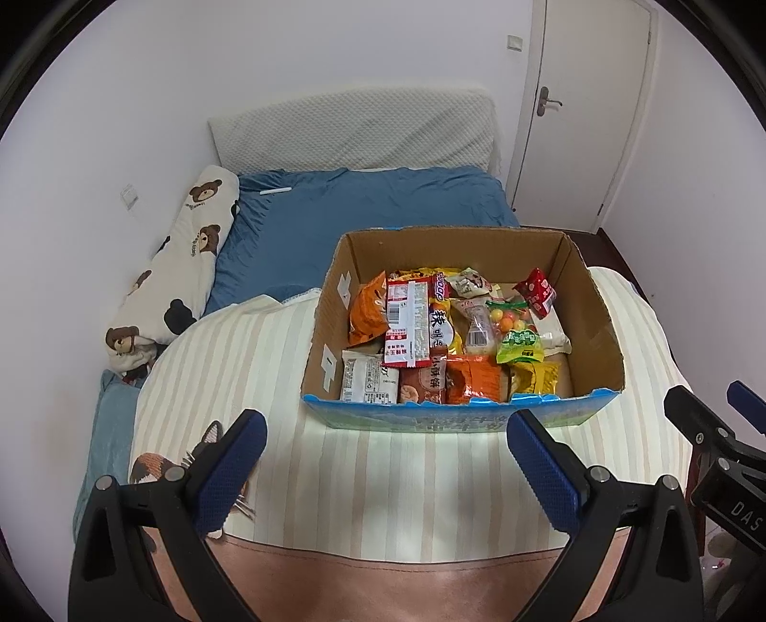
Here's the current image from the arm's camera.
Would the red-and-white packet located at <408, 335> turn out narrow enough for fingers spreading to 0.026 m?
no

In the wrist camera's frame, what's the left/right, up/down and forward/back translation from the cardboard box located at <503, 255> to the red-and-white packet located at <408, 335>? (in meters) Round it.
left by 0.13 m, then down by 0.11 m, then back by 0.03 m

